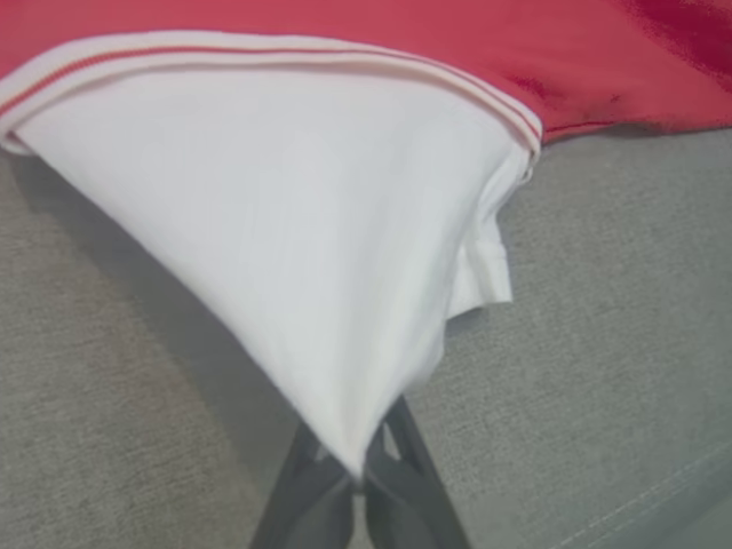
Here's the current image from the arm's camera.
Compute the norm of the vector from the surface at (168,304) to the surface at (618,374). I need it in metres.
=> approx. 0.156 m
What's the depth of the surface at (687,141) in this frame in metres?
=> approx. 0.273 m
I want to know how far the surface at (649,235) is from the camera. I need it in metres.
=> approx. 0.239 m
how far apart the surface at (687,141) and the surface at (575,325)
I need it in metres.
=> approx. 0.129 m
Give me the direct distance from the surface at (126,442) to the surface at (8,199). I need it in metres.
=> approx. 0.071 m
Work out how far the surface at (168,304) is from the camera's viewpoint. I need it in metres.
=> approx. 0.151 m
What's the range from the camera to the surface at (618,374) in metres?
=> approx. 0.202 m
